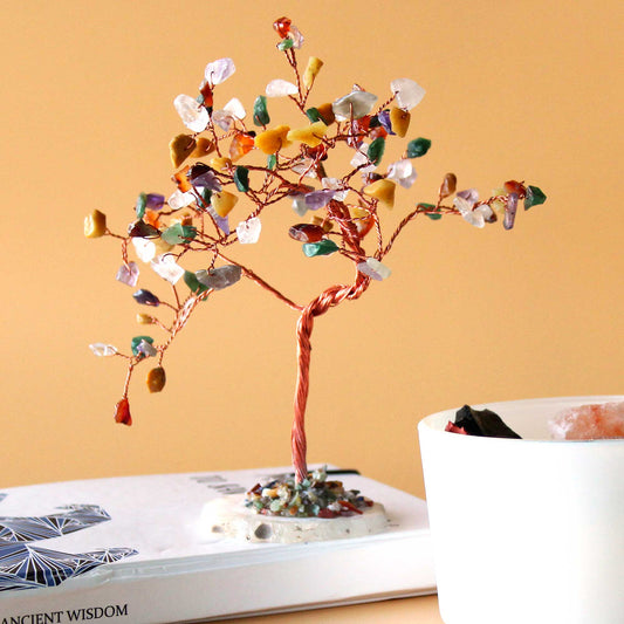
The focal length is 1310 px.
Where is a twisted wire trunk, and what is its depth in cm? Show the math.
Pixel: (304, 362)
Opposite edges: (297, 481), (333, 287)
Size in the image = √((333 - 297)² + (481 - 287)²) = 197 px
Real size ≈ 7.1 cm
Distance = focal length · real size / size in the image = 1310 · 7.1 / 197 = 47.2 cm
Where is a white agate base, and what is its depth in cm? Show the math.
Pixel: (285, 527)
Opposite edges: (200, 520), (385, 527)
Size in the image = √((385 - 200)² + (527 - 520)²) = 185 px
Real size ≈ 6.4 cm
Distance = focal length · real size / size in the image = 1310 · 6.4 / 185 = 45.3 cm
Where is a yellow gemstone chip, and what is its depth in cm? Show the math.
Pixel: (309, 134)
Opposite edges: (287, 137), (326, 131)
Size in the image = √((326 - 287)² + (137 - 131)²) = 39 px
Real size ≈ 1.2 cm
Distance = focal length · real size / size in the image = 1310 · 1.2 / 39 = 40.3 cm
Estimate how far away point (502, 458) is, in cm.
35.5
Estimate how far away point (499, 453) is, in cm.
35.6
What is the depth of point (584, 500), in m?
0.35
